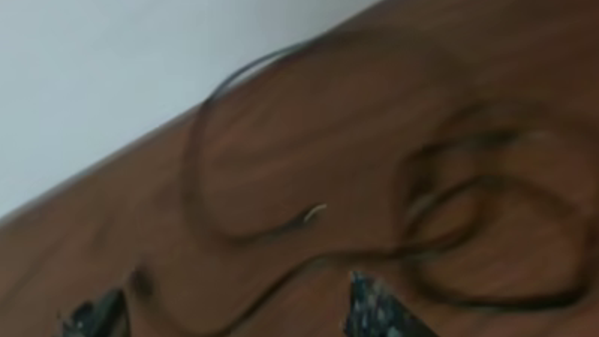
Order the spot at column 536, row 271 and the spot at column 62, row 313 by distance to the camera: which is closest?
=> spot at column 536, row 271
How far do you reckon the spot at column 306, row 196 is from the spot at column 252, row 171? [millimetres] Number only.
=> 62
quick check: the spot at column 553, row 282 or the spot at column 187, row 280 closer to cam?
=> spot at column 553, row 282
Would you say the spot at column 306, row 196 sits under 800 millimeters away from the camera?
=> yep
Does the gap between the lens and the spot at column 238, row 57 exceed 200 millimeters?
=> yep
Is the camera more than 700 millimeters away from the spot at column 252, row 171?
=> nope
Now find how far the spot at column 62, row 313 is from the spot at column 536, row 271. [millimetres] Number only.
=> 436
